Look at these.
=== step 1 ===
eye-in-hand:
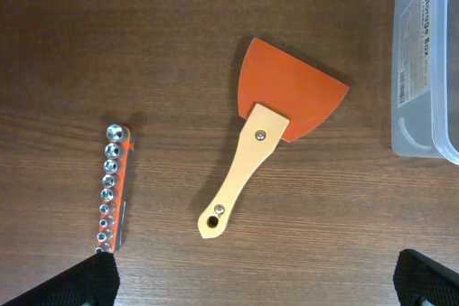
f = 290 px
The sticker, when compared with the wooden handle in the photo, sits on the right.
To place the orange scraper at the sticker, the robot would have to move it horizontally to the right in the image.
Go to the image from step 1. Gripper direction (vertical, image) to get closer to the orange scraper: up.
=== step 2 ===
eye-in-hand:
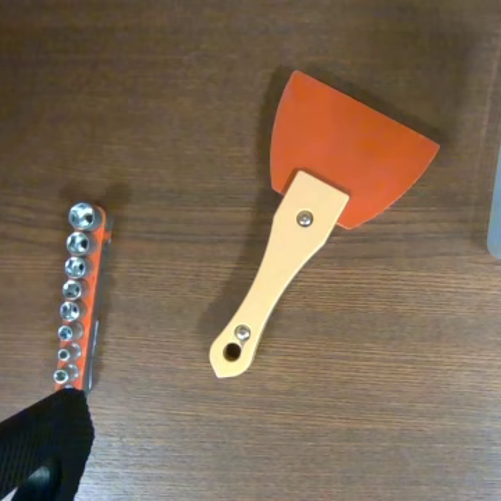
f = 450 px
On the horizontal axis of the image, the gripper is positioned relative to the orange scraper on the left.
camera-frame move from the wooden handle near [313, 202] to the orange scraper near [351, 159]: 2.2 centimeters to the right, 2.6 centimeters up and 0.3 centimeters forward
